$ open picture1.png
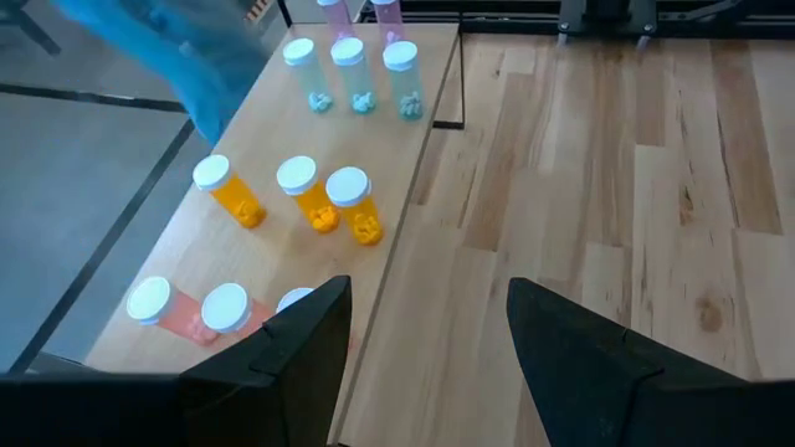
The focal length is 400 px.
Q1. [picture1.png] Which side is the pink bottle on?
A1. Left.

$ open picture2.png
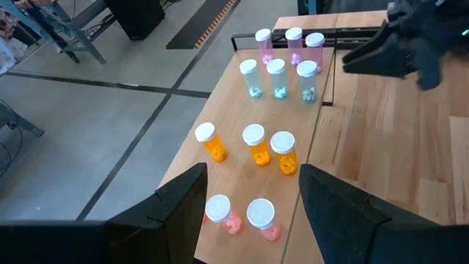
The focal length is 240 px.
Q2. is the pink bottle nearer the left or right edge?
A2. Right.

